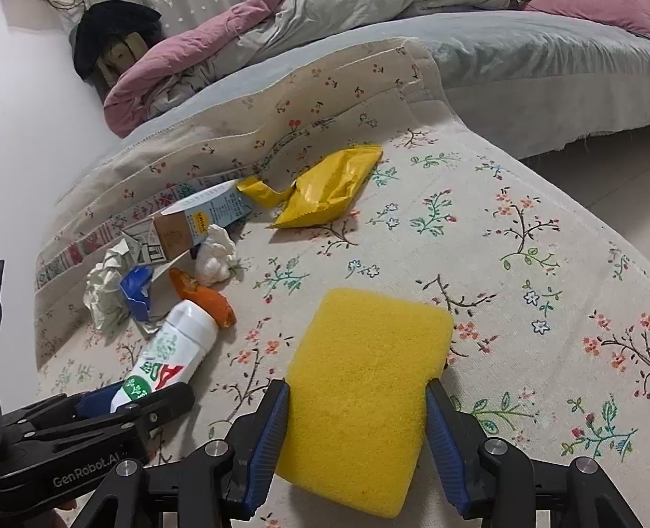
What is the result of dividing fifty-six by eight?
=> Fifty-six divided by eight is seven.
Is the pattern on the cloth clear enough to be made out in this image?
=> Yes, the printed flowers and branches are clearly visible.
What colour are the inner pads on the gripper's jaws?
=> The inner pads on the gripper's jaws are blue.
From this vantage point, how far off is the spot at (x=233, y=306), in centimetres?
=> 22.6 cm
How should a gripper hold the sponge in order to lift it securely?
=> Gently, by its opposite sides
